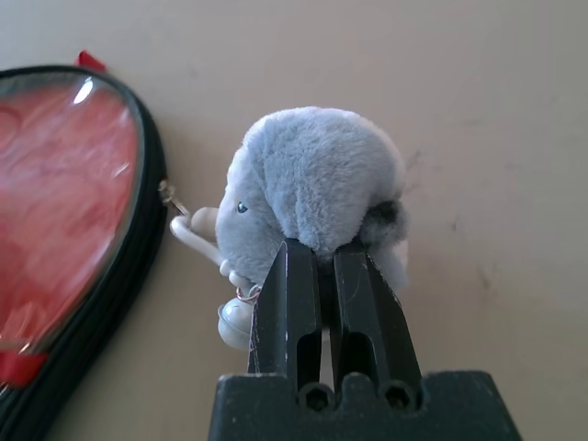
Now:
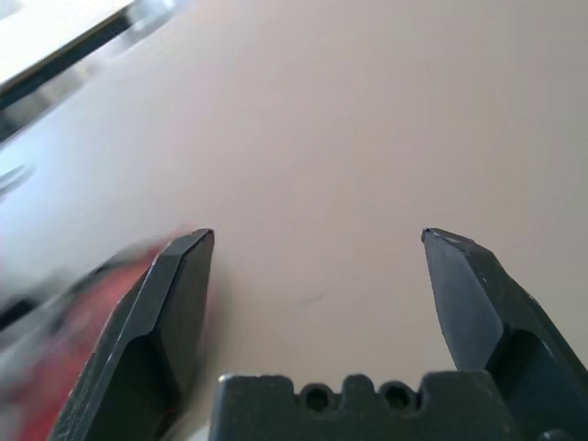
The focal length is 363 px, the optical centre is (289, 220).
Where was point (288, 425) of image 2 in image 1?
on the gripper
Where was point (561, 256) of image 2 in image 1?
out of view
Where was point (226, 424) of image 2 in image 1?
on the gripper
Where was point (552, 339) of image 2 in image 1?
on the gripper
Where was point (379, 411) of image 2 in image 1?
on the gripper
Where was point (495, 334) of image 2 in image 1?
on the gripper
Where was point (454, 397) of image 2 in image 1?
on the gripper
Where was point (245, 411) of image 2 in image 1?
on the gripper
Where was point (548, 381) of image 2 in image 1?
on the gripper
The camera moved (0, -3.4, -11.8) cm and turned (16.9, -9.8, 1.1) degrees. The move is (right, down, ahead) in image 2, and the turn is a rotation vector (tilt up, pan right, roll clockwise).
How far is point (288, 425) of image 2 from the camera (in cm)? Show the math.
In image 1: it moves with the camera, so can't triangulate
Estimated depth ≈ 5.4 cm
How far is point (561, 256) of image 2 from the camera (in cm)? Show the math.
In image 1: out of view, so can't triangulate
Estimated depth ≈ 26.4 cm
